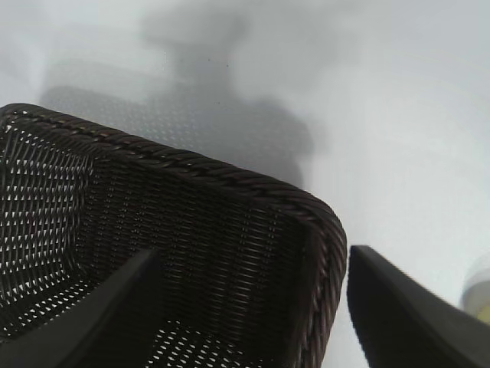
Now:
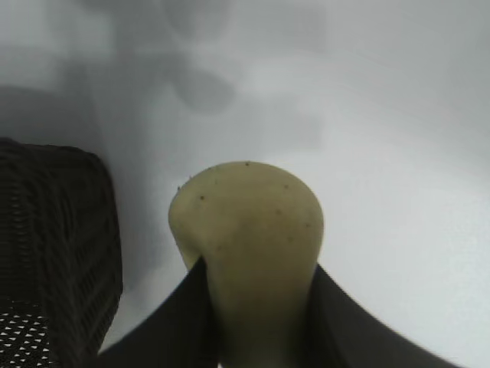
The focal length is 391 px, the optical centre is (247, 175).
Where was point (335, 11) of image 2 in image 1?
out of view
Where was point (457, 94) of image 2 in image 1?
out of view
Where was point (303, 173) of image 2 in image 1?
out of view
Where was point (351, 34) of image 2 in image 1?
out of view
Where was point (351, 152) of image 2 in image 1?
out of view
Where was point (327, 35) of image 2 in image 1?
out of view
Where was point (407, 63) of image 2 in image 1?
out of view
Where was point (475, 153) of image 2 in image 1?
out of view
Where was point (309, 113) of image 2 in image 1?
out of view
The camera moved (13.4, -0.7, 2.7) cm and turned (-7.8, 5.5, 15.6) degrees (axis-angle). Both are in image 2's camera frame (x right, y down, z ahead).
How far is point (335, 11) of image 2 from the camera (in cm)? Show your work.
Match in image 1: out of view, so can't triangulate
Estimated depth ≈ 24.5 cm
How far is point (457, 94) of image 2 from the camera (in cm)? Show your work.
Match in image 1: out of view, so can't triangulate
Estimated depth ≈ 23.8 cm
